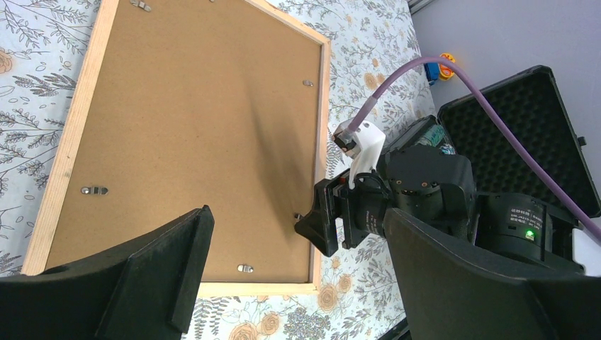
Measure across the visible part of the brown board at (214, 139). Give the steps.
Real size ≈ 32.5 cm
Edges: (85, 128), (321, 149)
Apparent size = √((321 - 85)² + (149 - 128)²) = 237 px
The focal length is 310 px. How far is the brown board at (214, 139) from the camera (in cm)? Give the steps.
Depth = focal length · real size / apparent size = 310 · 32.5 / 237 = 42.5 cm
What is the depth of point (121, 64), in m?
0.35
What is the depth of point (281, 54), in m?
0.50
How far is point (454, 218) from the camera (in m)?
0.28
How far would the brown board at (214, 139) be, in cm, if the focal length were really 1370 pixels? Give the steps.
Depth = focal length · real size / apparent size = 1370 · 32.5 / 237 = 187.9 cm
